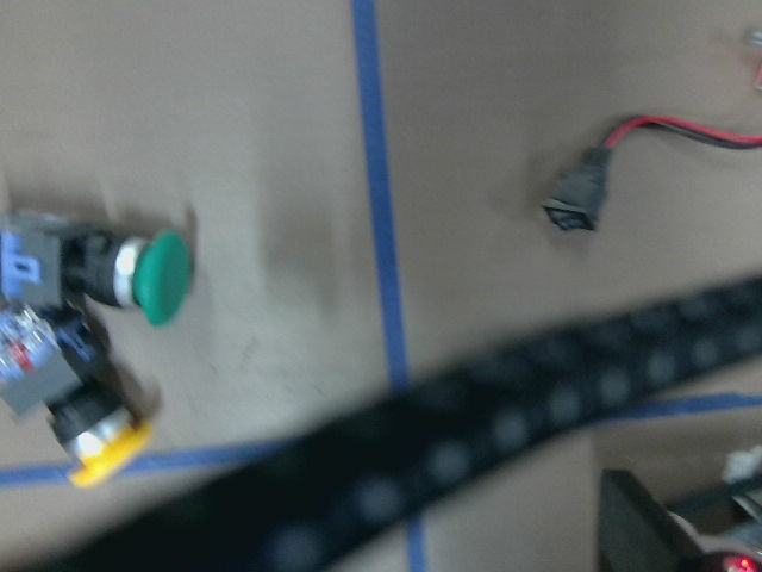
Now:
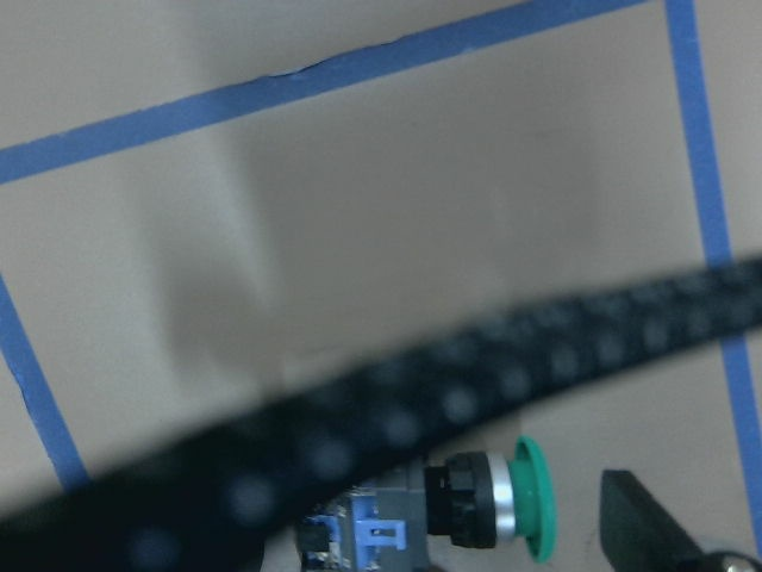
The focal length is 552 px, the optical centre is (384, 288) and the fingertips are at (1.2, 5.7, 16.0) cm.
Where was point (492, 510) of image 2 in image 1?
[111, 273]
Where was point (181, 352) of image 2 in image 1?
out of view
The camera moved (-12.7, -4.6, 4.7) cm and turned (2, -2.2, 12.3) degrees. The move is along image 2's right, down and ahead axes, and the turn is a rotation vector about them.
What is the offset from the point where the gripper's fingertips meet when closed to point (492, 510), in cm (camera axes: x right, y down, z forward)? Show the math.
In image 1: (111, 273)
Lens distortion: small
Corrected for the turn = (111, 273) rotated by (-2, 2.2, -12.3) degrees = (141, 348)
Shift in x = 141 - 492 = -351 px
Pixels from centre = 141 - 384 = -243 px
Depth = (focal length × move right - pixels from centre × move ahead) / shift = (552 × (-12.7) - (-243) × 4.7) / (-351) = (-7010.4 - (-1142.1)) / (-351) = -5868.3 / (-351) = 16.7 cm
Right of the camera = (x - centre x) × depth / focal length = (492 - 384) × 16.7 / 552 = 3.3 cm
Down from the camera = (y - centre y) × depth / focal length = (510 - 288) × 16.7 / 552 = 6.7 cm
Offset = (right, down, depth) - fingertips = (3.3, 6.7, 16.7) - (1.2, 5.7, 16.0) = (2.1, 1.0, 0.7) cm
If I closed now, would that point be between the fingertips? maybe
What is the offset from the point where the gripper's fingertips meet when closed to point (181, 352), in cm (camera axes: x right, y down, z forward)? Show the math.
In image 1: out of view, so can't triangulate
Depth ≈ 19.0 cm
Right of the camera = (x - centre x) × depth / focal length = (181 - 384) × 19.0 / 552 = -7.0 cm
Down from the camera = (y - centre y) × depth / focal length = (352 - 288) × 19.0 / 552 = 2.2 cm
Offset = (right, down, depth) - fingertips = (-7.0, 2.2, 19.0) - (1.2, 5.7, 16.0) = (-8.2, -3.5, 3.0) cm
If I closed now, would that point be between the fingertips? no
